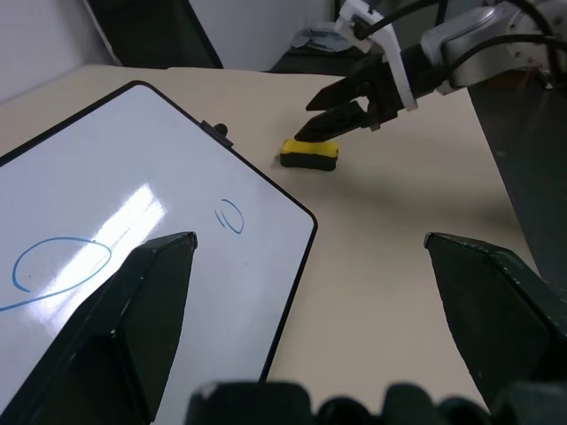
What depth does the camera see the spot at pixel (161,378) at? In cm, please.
Its depth is about 7.4 centimeters.
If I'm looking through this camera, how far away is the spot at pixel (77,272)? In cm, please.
Looks like 18.7 centimeters.
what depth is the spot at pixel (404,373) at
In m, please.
It's roughly 0.232 meters from the lens.
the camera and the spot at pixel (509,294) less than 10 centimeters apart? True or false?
true
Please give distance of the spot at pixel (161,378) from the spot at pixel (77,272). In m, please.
0.142 meters or so.
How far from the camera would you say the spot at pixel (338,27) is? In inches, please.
About 12.0 inches from the camera.
